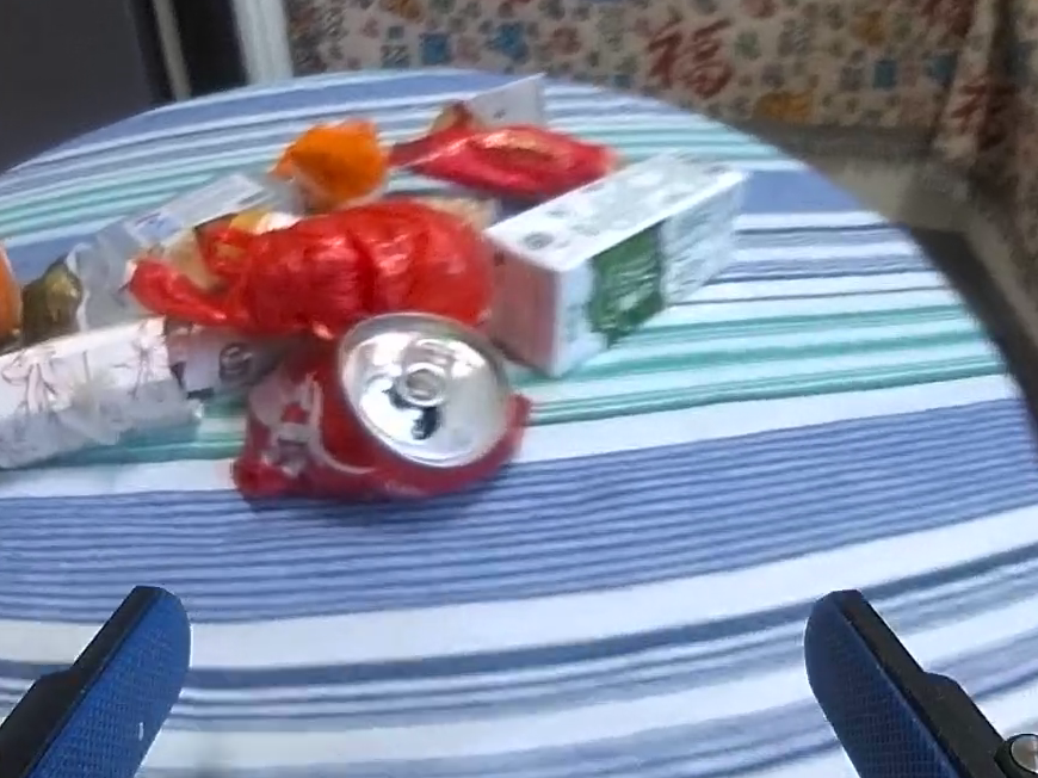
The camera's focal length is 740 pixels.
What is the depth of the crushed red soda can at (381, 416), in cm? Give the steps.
Actual size ≈ 5.4 cm
Endpoints: (381, 316), (381, 498)
Size in the image = 498 - 316 = 182 px
Distance = focal length · actual size / size in the image = 740 · 5.4 / 182 = 22.0 cm
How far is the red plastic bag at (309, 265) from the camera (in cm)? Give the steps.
Actual size ≈ 3.9 cm
Endpoints: (305, 218), (316, 336)
Size in the image = √((316 - 305)² + (336 - 218)²) = 119 px
Distance = focal length · actual size / size in the image = 740 · 3.9 / 119 = 24.3 cm
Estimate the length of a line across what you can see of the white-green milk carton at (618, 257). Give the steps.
Actual size ≈ 5.8 cm
Endpoints: (587, 185), (646, 320)
Size in the image = √((646 - 587)² + (320 - 185)²) = 147 px
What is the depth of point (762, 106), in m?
0.93
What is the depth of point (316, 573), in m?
0.21
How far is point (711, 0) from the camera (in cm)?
83.5
